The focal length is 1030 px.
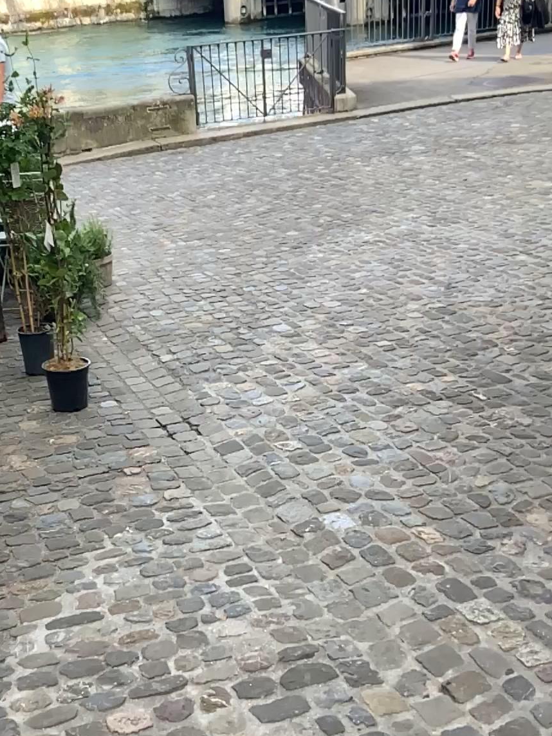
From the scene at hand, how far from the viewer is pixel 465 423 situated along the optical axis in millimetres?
3937

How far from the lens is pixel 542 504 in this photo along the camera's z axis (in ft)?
10.8

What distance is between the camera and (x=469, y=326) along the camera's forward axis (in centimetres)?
500

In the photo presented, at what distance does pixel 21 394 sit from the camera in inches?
180

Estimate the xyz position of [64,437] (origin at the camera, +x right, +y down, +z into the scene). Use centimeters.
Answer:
(-84, 28, 405)

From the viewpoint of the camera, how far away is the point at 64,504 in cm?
347

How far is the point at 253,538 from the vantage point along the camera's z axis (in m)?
3.18

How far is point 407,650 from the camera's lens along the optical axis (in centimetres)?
258

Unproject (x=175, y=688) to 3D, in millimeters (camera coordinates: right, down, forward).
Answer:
(-240, 769, 2451)

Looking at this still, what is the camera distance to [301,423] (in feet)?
13.3

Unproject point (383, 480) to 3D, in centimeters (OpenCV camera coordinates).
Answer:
(36, 38, 351)

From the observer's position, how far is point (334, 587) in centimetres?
288
